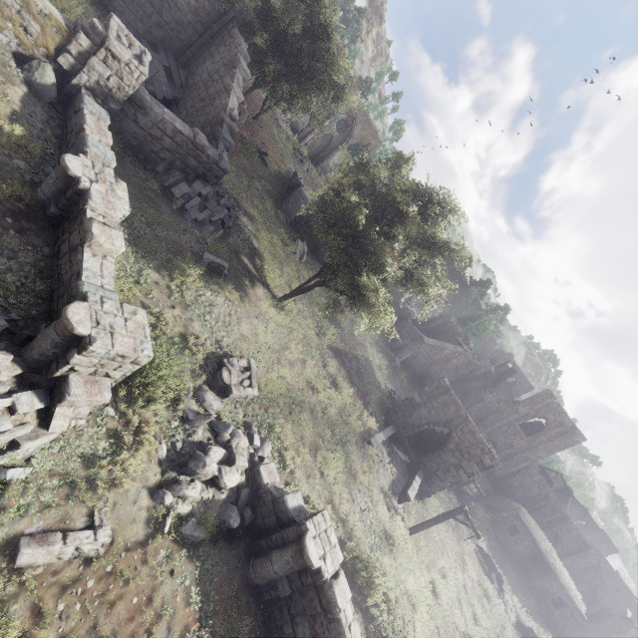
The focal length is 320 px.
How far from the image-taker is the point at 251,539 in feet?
29.0

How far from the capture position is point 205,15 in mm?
17219

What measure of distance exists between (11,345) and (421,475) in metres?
21.3

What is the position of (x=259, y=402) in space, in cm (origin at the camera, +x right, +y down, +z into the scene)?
(-222, 312, 1196)

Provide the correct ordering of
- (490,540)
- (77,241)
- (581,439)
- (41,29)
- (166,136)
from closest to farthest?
(77,241)
(41,29)
(166,136)
(490,540)
(581,439)

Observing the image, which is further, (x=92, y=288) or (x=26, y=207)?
(x=26, y=207)

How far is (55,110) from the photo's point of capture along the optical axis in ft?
33.4

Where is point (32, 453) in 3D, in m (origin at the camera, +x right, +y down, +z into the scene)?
(-5.22, 2.44, 5.81)

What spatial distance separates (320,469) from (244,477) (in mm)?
4982

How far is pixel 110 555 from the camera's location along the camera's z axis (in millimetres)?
6051

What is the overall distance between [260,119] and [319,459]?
104 ft

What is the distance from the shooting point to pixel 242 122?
2606 centimetres

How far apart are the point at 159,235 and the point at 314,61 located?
16437 millimetres

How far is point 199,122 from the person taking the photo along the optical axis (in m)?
15.8

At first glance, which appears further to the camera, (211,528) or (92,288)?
(211,528)

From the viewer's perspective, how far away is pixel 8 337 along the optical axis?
6.31m

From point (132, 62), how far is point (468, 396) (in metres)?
41.8

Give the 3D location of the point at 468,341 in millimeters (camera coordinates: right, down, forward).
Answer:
(19826, 2984, 42438)

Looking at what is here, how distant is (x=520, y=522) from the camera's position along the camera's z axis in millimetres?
28453

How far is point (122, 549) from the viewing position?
20.5 feet

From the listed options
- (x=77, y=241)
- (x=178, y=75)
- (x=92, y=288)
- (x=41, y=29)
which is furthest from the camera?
(x=178, y=75)

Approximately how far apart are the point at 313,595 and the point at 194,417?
5.35 m

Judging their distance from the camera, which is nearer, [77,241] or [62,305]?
[62,305]
